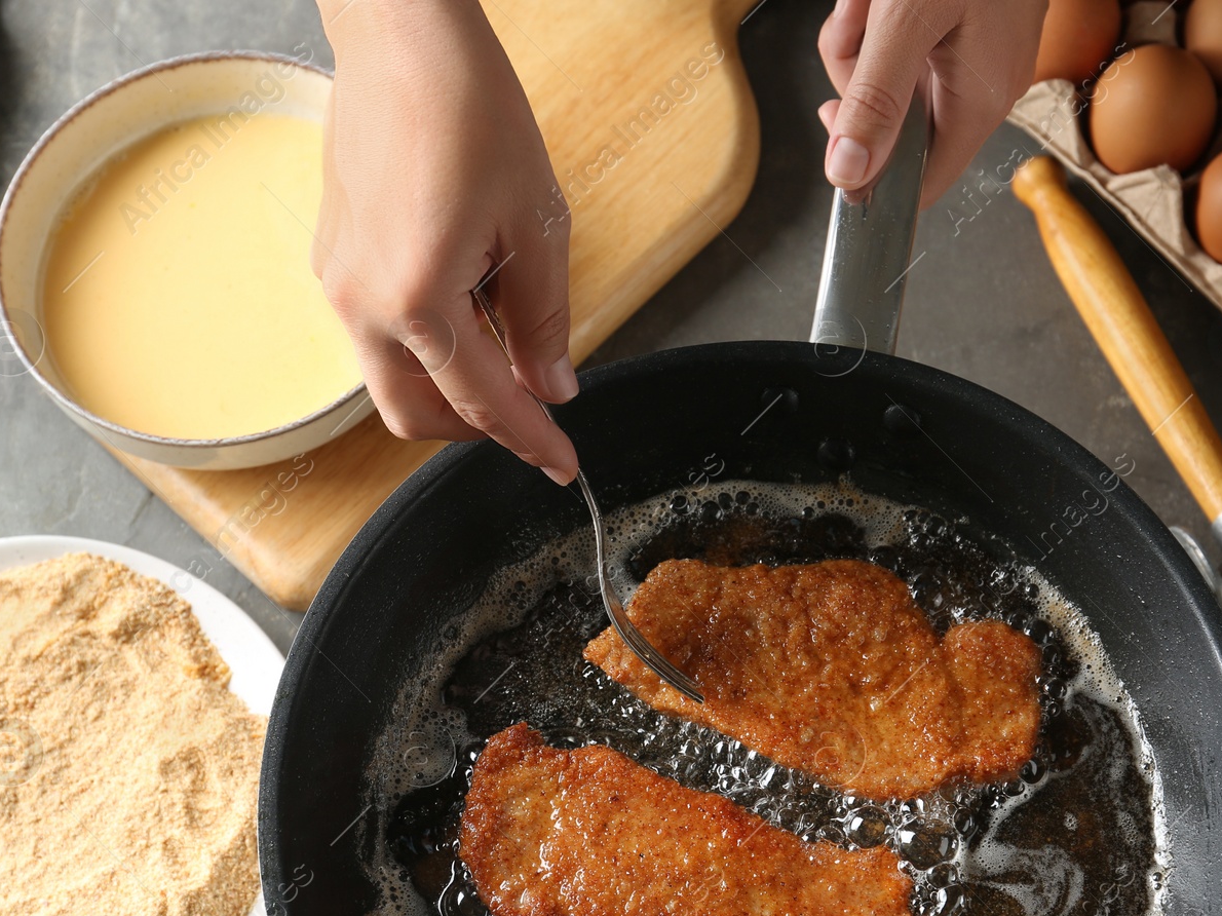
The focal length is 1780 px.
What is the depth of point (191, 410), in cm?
57.2
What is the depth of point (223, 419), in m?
0.57
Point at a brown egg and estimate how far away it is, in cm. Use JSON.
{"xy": [1152, 110], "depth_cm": 56.1}
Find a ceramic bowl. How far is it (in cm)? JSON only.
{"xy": [78, 167], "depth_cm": 58.8}
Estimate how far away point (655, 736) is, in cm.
53.8
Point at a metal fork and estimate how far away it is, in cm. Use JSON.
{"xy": [601, 542], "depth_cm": 50.5}
